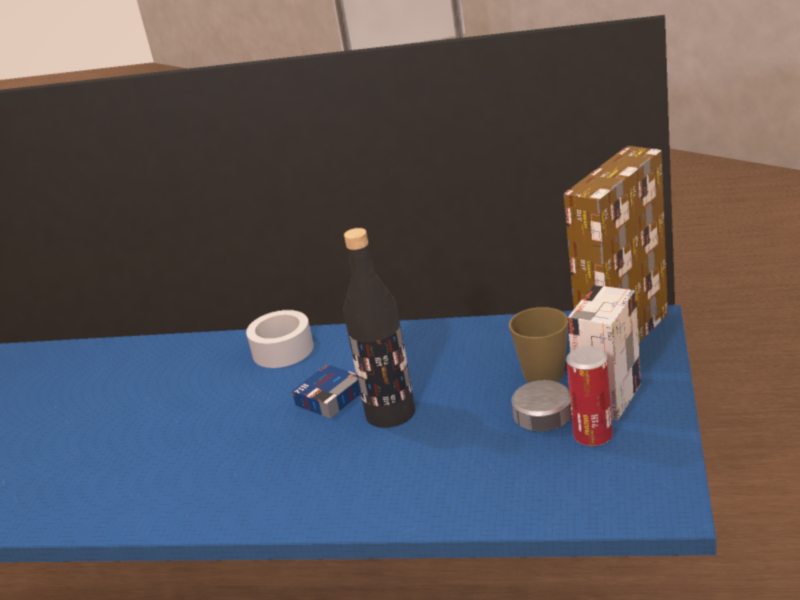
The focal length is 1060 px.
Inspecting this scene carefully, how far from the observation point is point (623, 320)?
1441 mm

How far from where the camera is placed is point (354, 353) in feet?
4.939

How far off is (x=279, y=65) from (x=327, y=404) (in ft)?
2.405

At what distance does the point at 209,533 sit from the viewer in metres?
1.405

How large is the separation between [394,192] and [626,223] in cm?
66.2

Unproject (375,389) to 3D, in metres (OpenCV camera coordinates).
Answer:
(-0.035, 0.129, 1.517)

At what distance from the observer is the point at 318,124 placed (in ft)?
6.680

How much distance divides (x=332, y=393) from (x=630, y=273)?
48.1 cm

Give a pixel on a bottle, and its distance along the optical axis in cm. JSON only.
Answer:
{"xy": [376, 340], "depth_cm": 147.6}

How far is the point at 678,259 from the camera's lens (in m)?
3.251

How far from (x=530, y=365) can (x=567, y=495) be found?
0.256 metres

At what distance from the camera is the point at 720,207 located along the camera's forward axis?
3.510m

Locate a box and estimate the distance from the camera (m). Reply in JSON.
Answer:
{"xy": [621, 232], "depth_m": 1.519}

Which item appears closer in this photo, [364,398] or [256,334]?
[364,398]

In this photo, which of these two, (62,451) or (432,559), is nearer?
(62,451)

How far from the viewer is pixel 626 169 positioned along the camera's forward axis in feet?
4.986

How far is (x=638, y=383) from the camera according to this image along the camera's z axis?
1534 mm

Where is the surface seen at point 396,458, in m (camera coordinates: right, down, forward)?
(-0.005, 0.222, 1.483)

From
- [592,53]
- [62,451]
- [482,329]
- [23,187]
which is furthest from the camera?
[23,187]
